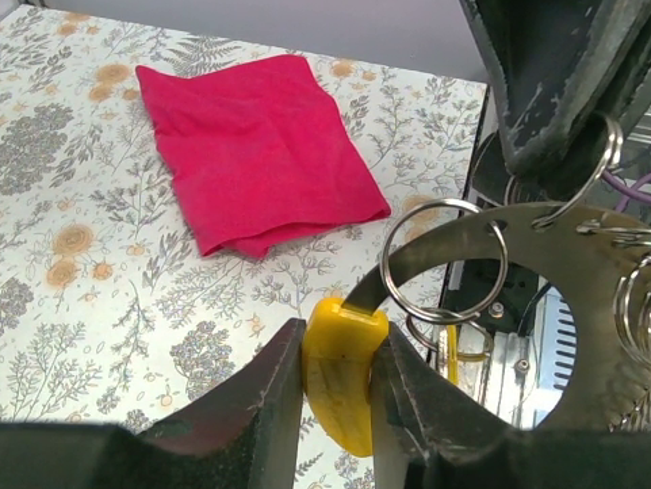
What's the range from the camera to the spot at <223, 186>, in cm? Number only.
54.0

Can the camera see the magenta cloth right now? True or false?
True.

